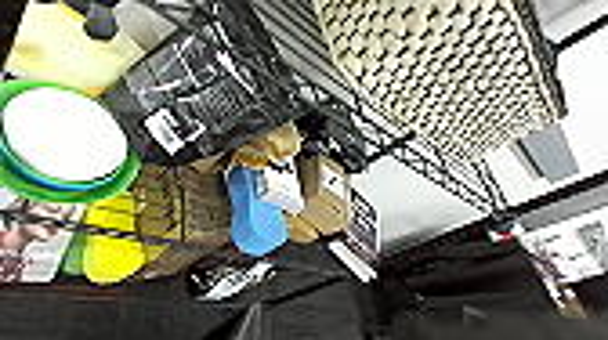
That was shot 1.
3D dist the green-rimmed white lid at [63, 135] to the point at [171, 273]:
58.1 cm
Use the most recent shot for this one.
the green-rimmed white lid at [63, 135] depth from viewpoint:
46.1 cm
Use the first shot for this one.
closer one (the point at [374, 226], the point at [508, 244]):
the point at [374, 226]
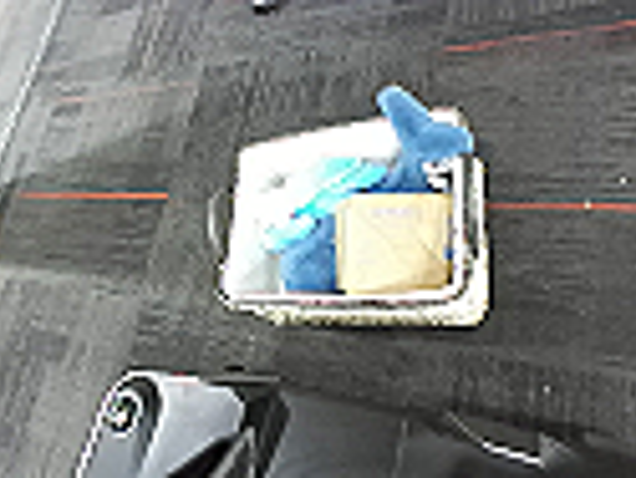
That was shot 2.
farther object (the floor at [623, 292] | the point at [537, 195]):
the point at [537, 195]
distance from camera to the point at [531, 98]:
77.3 cm
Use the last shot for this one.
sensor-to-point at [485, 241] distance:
71.8 cm
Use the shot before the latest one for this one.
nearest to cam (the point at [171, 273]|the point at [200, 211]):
the point at [200, 211]
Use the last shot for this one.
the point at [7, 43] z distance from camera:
176.9 cm
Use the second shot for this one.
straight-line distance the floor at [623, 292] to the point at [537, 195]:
19.1 cm
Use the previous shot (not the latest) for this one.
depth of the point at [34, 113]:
44.2 cm
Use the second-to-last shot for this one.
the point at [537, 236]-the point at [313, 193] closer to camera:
the point at [313, 193]
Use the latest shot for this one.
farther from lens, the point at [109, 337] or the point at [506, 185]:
the point at [109, 337]
